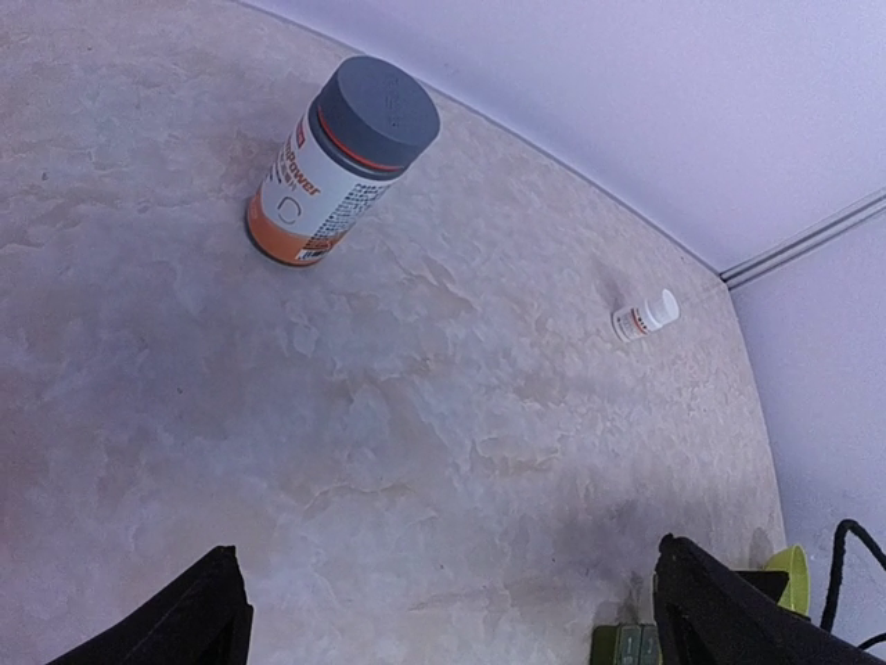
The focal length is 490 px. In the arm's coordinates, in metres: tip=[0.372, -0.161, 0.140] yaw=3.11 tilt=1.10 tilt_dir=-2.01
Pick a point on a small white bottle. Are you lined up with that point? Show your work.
Small white bottle: at (631, 322)
Going straight down, the gripper lands at: (263, 569)
Offset right in the image ≈ 0.296 m
Offset up in the image ≈ 0.211 m
Image right, in the arm's axes = (cos(yaw), sin(yaw)) = (cos(3.11), sin(3.11)) = (-1.000, 0.032)
Image up, in the arm's axes = (-sin(yaw), cos(yaw)) = (-0.032, -1.000)
Move = offset right * image right + offset up * image up = 0.296 * (-1.000, 0.032) + 0.211 * (-0.032, -1.000) = (-0.303, -0.202) m
New position = tip + move = (0.372, -0.161) + (-0.303, -0.202) = (0.069, -0.363) m
Distance to move = sqrt((-0.303)^2 + (-0.202)^2) = 0.364 m
Lined up (within 0.02 m)? 0.364 >= 0.02, so no
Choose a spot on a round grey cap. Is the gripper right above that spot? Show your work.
Round grey cap: at (380, 117)
Going straight down, the gripper lands at: (263, 569)
Offset right in the image ≈ -0.015 m (measured in the arm's xy plane; from this camera angle, the point appears right of the landing spot)
Offset up in the image ≈ 0.158 m
Image right, in the arm's axes = (cos(yaw), sin(yaw)) = (cos(3.11), sin(3.11)) = (-1.000, 0.032)
Image up, in the arm's axes = (-sin(yaw), cos(yaw)) = (-0.032, -1.000)
Move = offset right * image right + offset up * image up = -0.015 * (-1.000, 0.032) + 0.158 * (-0.032, -1.000) = (0.010, -0.158) m
New position = tip + move = (0.372, -0.161) + (0.010, -0.158) = (0.382, -0.319) m
Distance to move = sqrt(0.010^2 + (-0.158)^2) = 0.158 m
Lined up (within 0.02 m)? 0.158 >= 0.02, so no
